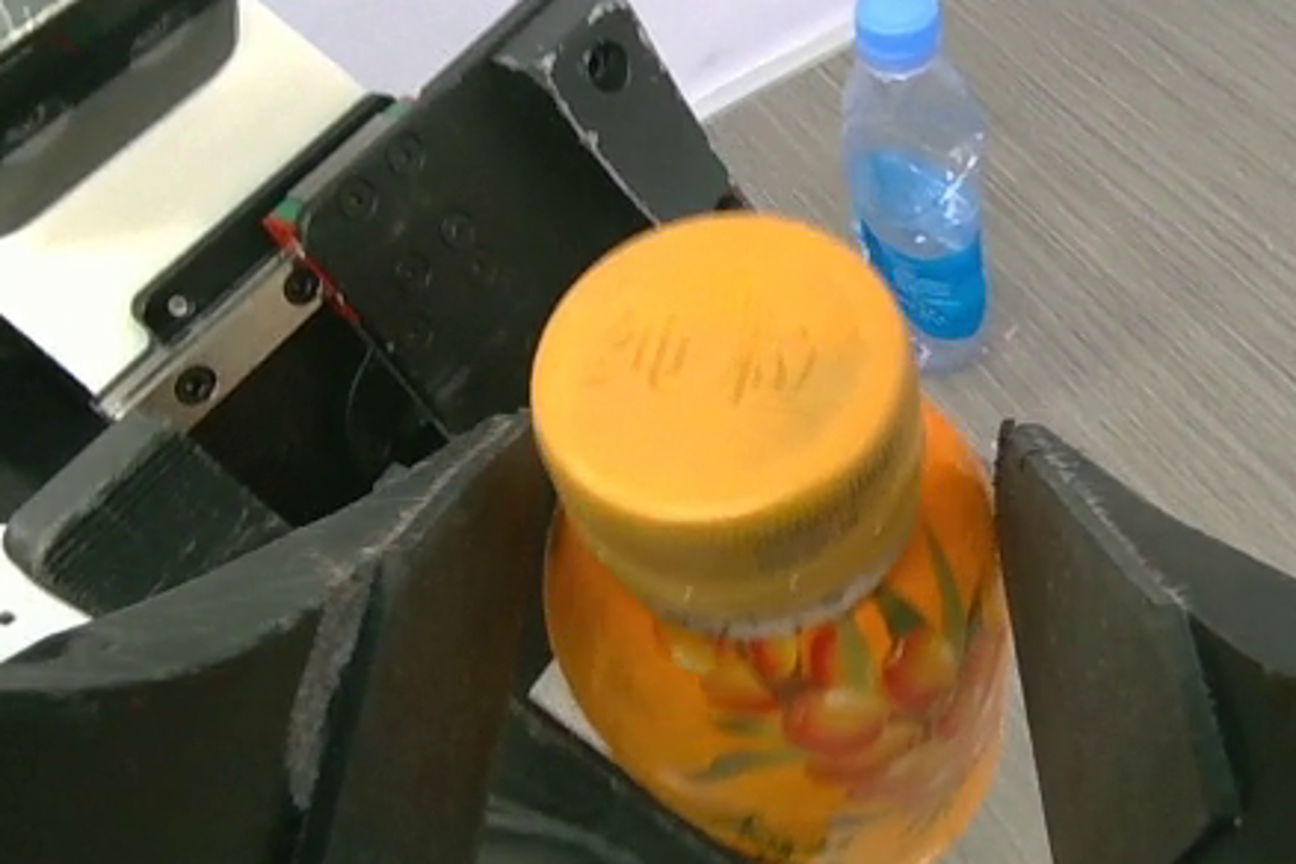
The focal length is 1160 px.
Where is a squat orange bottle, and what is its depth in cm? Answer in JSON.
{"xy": [773, 572], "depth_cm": 10.9}
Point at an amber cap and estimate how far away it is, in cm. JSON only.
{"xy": [729, 403], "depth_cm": 10.9}
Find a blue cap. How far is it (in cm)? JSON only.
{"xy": [900, 16], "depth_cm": 43.1}
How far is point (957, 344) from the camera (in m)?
0.567
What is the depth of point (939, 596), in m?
0.132
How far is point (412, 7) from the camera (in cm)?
65.8
